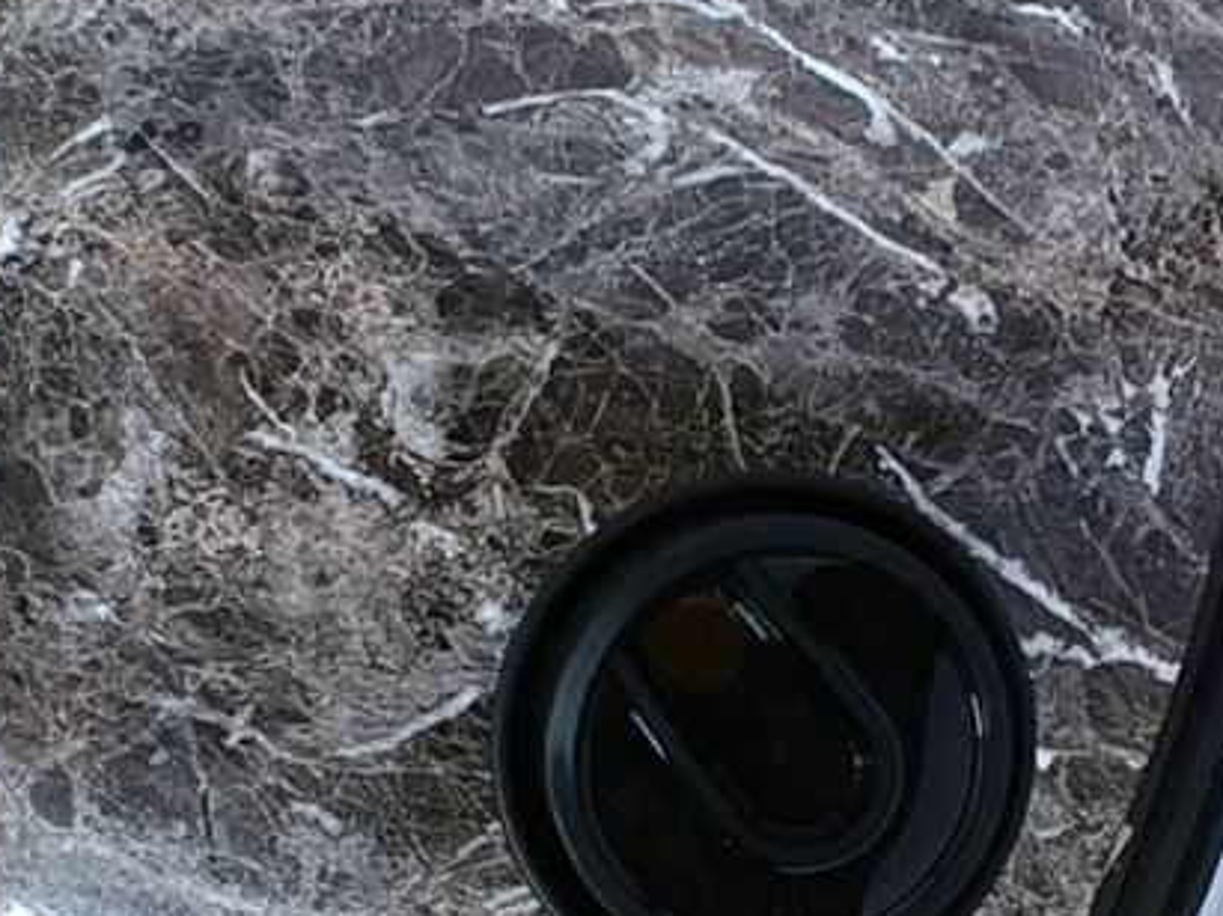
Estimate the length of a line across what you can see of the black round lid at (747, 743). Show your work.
True size: about 8.4 cm
Endpoints: (495, 743), (1031, 743)
Size in the image = 1031 - 495 = 536 px
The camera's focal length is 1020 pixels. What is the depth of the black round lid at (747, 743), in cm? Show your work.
Distance = focal length * true size / size in the image = 1020 * 8.4 / 536 = 16.0 cm
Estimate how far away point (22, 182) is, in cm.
25.8
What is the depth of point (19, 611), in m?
0.24
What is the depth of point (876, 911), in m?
0.15
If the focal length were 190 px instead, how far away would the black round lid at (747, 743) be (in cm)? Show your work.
Distance = focal length * true size / size in the image = 190 * 8.4 / 536 = 3.0 cm
